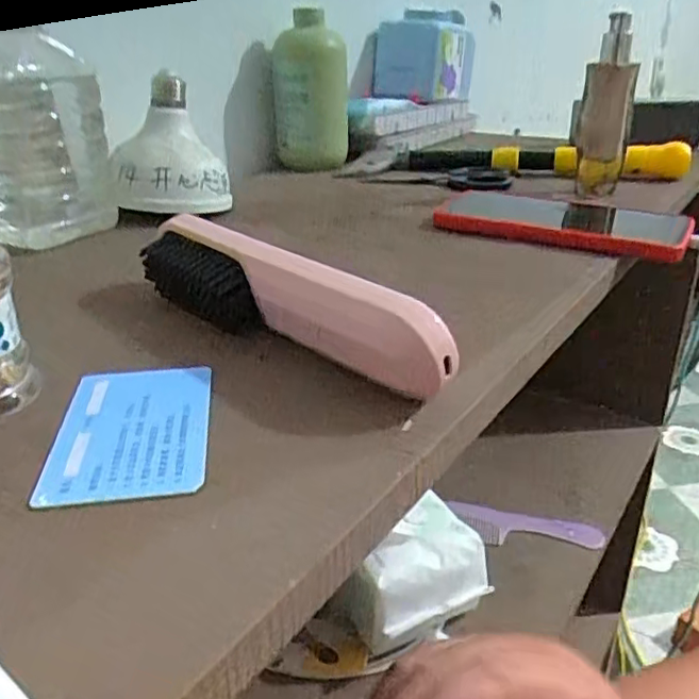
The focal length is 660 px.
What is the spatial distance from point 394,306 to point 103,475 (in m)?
0.116

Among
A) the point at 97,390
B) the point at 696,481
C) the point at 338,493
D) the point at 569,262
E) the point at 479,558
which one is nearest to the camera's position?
the point at 338,493

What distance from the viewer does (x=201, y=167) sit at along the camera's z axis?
495 millimetres

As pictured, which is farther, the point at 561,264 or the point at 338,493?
the point at 561,264

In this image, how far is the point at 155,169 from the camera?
19.02 inches

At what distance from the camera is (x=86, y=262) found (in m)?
0.518

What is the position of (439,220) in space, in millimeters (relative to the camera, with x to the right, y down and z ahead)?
(65, -93, 476)

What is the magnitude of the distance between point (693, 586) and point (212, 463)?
184.5 centimetres

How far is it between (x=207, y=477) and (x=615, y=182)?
0.502 meters

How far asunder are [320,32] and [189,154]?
0.743ft

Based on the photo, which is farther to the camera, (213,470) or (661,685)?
(661,685)

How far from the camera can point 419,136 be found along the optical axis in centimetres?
78.6

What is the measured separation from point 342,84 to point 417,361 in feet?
1.538

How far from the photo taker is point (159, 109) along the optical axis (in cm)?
50.0

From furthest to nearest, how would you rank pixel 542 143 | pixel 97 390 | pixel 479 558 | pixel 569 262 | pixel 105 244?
pixel 542 143 > pixel 479 558 > pixel 105 244 > pixel 569 262 > pixel 97 390

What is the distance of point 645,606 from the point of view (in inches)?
66.98

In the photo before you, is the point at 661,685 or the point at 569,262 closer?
the point at 661,685

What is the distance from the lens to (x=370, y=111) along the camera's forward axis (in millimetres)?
680

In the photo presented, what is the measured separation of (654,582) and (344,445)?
1.781 metres

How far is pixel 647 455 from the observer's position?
82.5cm

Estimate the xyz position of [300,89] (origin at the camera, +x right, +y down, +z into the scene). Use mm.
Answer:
(-47, -249, 630)

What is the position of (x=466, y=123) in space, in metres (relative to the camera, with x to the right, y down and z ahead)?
(0.151, -0.291, 0.851)

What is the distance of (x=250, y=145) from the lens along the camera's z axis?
26.31 inches
